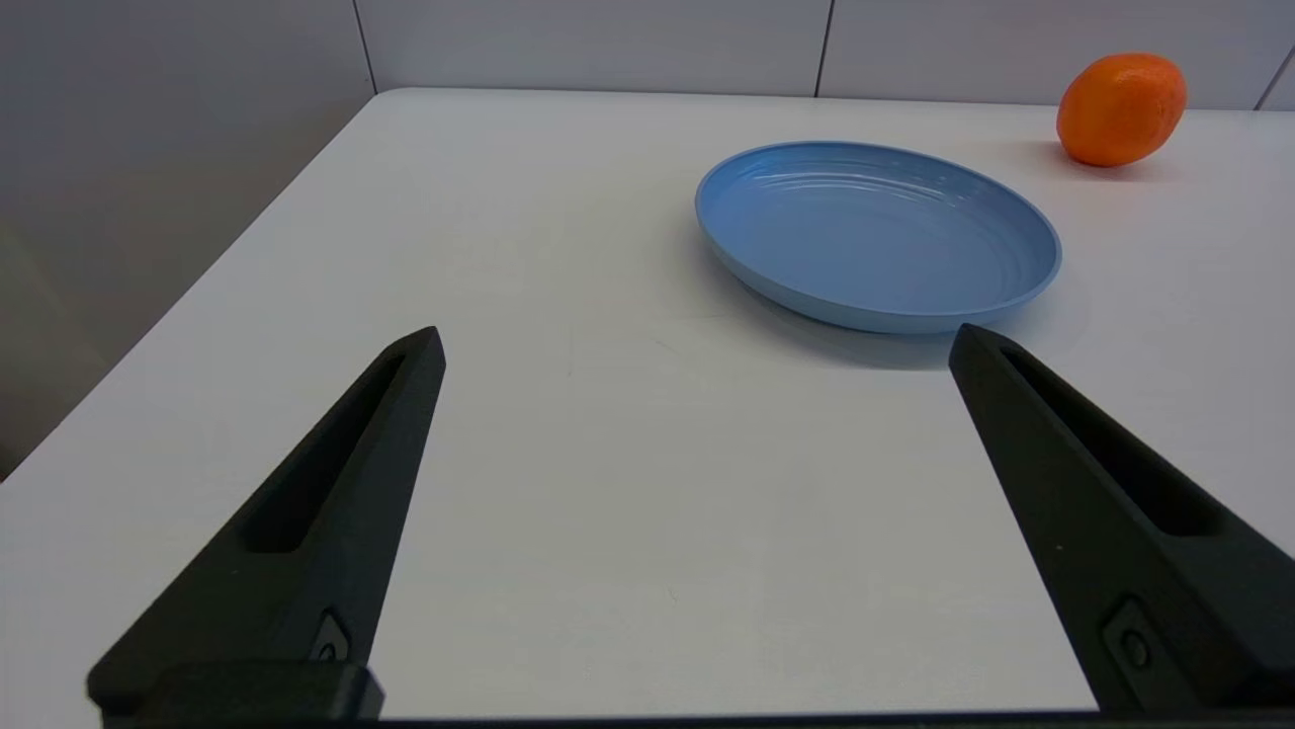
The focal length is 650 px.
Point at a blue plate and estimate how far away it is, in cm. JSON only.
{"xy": [879, 236], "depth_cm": 39.7}
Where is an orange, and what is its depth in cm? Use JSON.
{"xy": [1121, 109], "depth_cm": 44.9}
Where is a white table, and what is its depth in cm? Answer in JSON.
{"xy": [567, 486], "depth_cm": 25.5}
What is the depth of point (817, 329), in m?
0.334
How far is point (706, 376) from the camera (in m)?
0.305
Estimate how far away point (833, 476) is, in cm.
26.2
